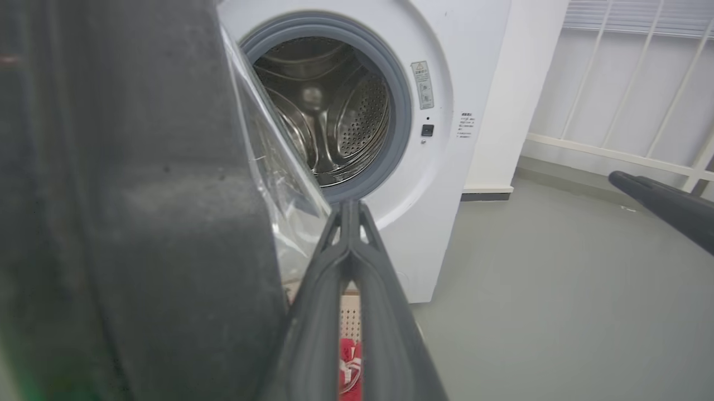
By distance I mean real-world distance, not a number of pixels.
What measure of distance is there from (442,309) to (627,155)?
164.2cm

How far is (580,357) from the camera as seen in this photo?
631 millimetres

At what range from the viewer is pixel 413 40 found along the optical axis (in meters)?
0.440

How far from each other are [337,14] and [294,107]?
44.3cm

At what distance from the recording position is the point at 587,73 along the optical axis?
151.6cm

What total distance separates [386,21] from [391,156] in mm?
226

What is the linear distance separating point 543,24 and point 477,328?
1.118 meters

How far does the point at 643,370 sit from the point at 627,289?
0.320 meters

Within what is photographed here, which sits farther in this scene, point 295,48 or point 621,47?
point 621,47

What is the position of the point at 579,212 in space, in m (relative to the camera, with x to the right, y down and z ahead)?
(1.073, 0.090, 1.272)

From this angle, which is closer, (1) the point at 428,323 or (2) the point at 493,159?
(1) the point at 428,323

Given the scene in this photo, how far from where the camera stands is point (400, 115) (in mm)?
496

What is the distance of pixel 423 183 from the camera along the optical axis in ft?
1.839

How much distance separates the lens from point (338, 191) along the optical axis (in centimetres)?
55.5

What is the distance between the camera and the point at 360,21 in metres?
0.418

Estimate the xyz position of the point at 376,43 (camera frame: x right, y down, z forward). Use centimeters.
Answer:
(3.5, -23.9, 43.2)

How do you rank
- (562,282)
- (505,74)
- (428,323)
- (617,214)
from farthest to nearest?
(617,214)
(505,74)
(562,282)
(428,323)

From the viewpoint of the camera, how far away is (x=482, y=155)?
121.8 centimetres

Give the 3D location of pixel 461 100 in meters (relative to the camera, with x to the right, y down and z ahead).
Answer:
(0.189, -0.165, 0.481)

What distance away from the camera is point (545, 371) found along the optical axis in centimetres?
60.0

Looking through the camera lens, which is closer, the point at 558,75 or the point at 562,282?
the point at 562,282

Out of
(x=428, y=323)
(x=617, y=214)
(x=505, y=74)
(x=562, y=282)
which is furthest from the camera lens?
(x=617, y=214)

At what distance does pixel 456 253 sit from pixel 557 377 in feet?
1.420
